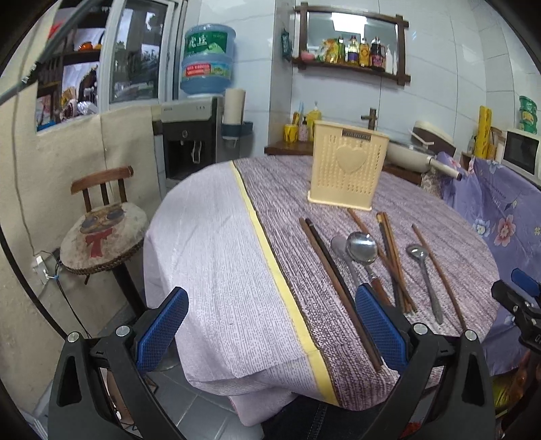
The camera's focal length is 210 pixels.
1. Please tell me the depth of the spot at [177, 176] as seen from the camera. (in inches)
38.7 in
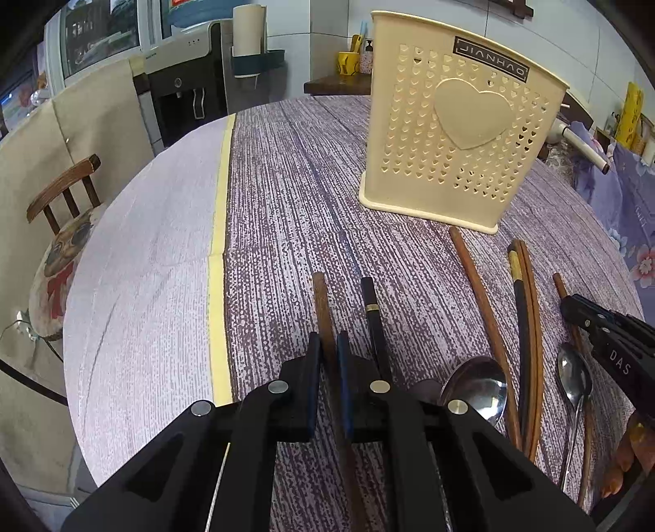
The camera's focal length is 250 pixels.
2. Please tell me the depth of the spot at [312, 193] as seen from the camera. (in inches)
8.3 in
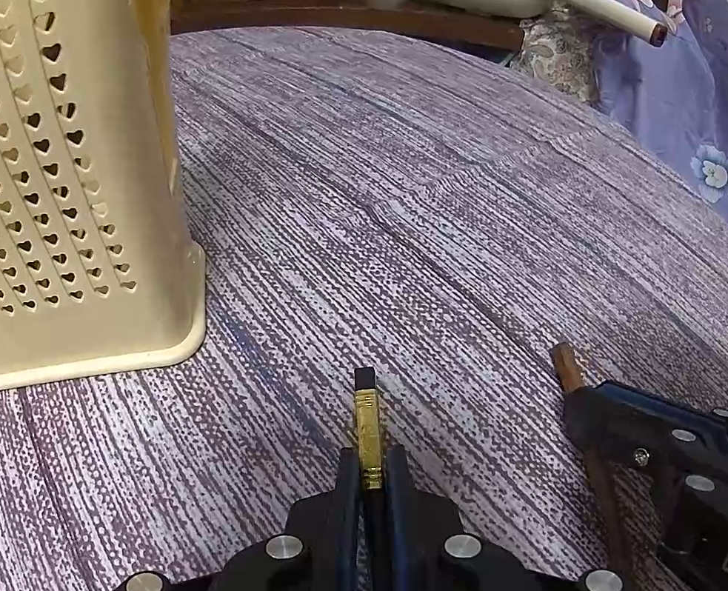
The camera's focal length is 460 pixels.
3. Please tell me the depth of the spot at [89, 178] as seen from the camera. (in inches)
3.5 in
